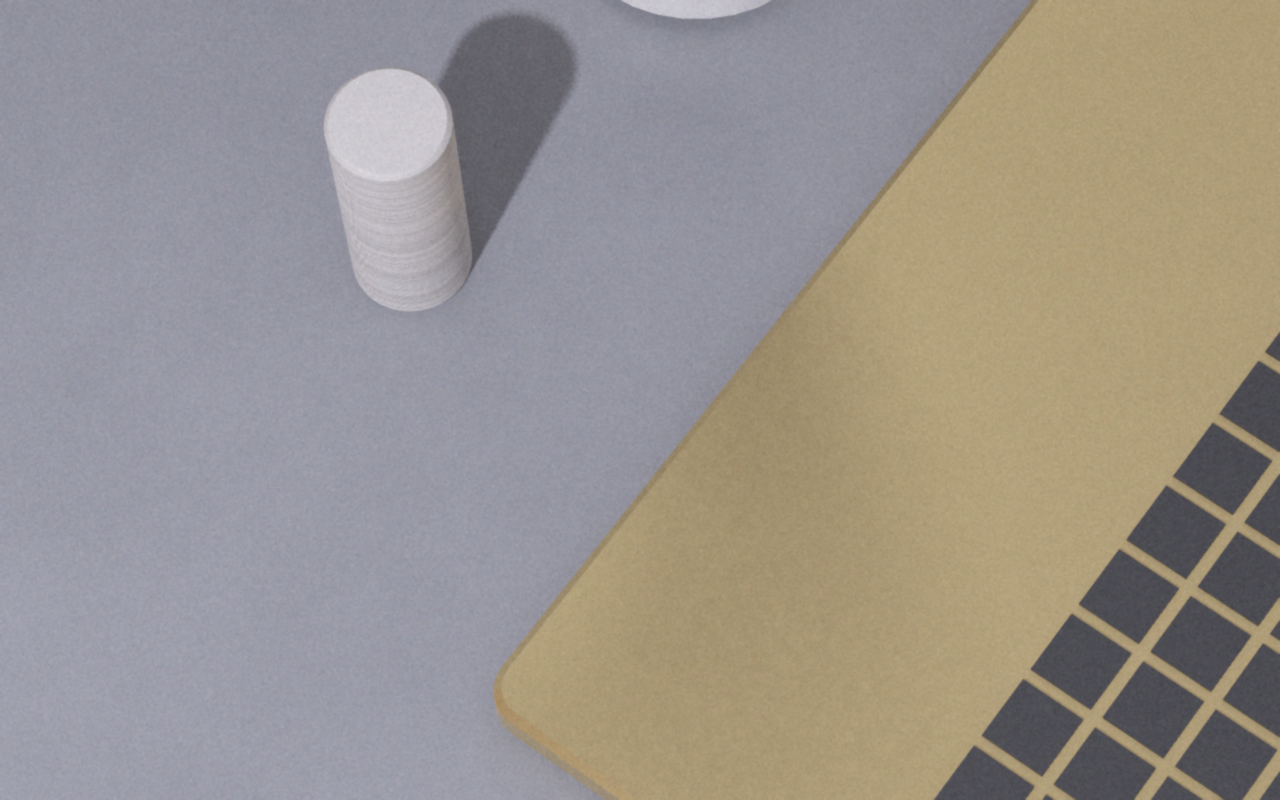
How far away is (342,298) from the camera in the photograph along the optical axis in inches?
35.39

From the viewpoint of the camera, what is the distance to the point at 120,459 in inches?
34.80

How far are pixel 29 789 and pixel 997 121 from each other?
0.891 feet

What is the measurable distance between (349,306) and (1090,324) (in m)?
0.17

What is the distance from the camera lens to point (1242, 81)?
0.90m

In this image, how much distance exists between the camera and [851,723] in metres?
0.84

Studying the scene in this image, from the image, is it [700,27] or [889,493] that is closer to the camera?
[889,493]

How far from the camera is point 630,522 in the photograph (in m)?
0.86

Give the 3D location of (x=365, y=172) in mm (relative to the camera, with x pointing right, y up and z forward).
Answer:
(-60, 50, 834)

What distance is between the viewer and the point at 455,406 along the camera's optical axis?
0.89 m

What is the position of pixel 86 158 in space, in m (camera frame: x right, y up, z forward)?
(-0.132, 0.058, 0.915)

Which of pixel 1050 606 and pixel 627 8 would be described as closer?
pixel 1050 606

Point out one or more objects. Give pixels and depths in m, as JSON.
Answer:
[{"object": "cylinder", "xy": [399, 187], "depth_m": 0.838}]

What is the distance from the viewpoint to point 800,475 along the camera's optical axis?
2.839 ft

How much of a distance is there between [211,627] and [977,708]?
0.17 meters

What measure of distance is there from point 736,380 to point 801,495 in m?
0.03

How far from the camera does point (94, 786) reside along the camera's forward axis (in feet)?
2.80
